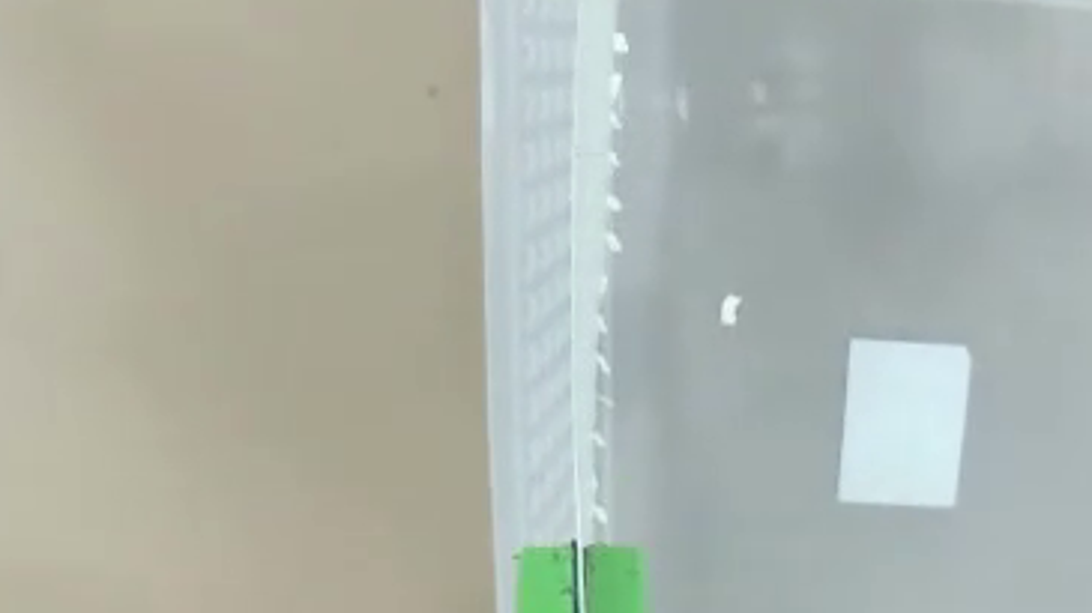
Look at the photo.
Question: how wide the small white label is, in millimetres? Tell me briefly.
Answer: 35 mm, roughly.

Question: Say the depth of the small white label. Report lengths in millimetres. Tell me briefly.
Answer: Roughly 309 mm.

